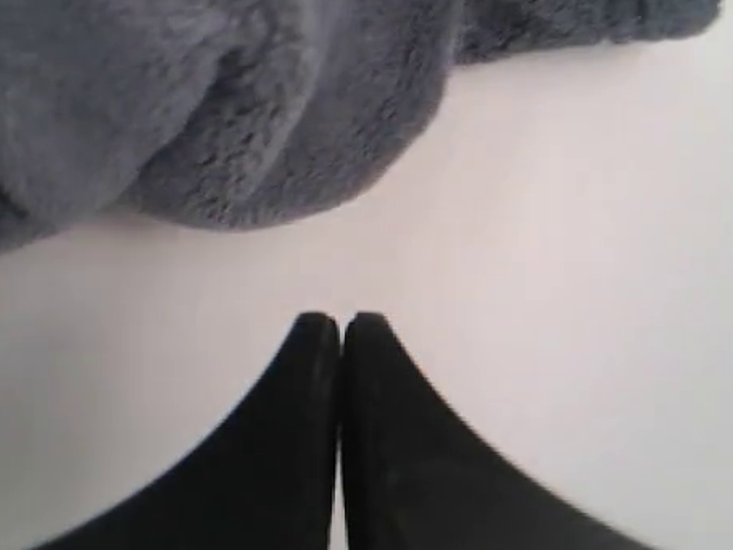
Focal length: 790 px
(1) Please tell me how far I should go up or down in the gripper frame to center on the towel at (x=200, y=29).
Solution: Move 55 millimeters up.
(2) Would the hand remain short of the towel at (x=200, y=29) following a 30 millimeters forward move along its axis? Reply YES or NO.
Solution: NO
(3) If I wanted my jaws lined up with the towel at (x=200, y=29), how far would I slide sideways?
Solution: Probably 20 millimeters left.
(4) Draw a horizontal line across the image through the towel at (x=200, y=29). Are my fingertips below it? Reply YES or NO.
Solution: YES.
